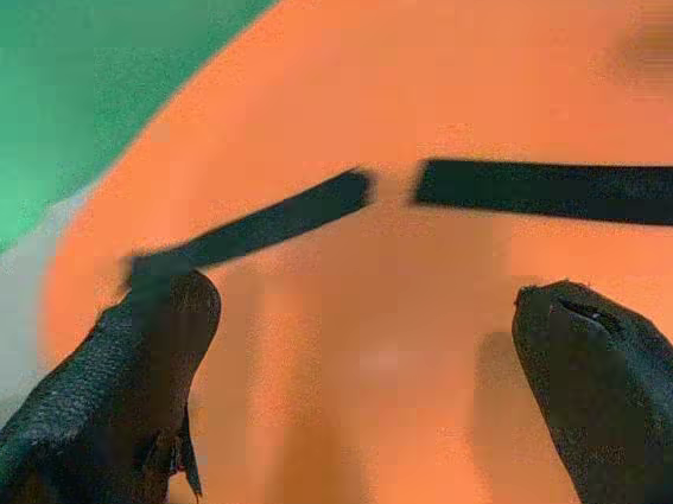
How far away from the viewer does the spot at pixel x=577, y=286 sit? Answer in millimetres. 92 mm
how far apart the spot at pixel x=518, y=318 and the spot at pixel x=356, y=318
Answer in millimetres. 46 mm
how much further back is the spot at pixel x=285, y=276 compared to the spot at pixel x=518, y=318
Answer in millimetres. 54 mm
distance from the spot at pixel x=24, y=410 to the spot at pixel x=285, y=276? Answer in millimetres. 98 mm
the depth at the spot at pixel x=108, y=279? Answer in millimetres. 184 mm
